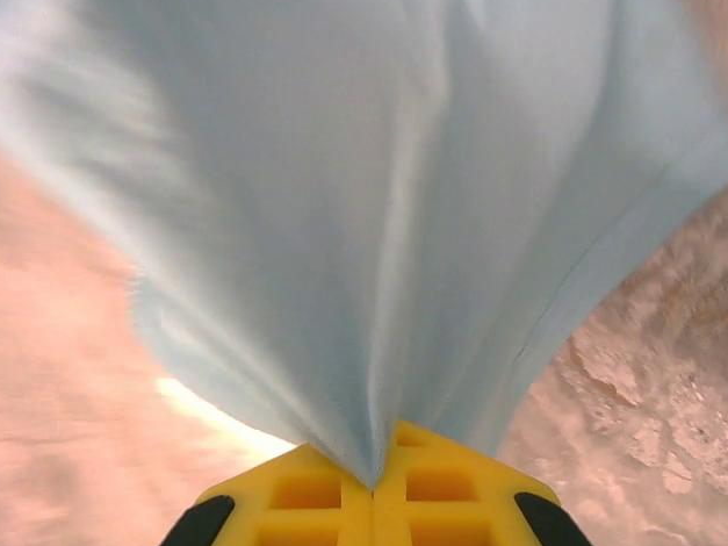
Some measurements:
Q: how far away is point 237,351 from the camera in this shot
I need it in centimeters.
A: Somewhere near 22.5cm.
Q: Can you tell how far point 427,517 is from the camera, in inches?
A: 2.3in or so.
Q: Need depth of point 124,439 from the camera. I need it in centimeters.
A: Looks like 25.0cm.
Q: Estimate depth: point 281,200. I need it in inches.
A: I'd estimate 9.1in.
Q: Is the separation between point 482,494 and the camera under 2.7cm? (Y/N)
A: N.
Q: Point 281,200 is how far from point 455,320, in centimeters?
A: I'd say 10.5cm.
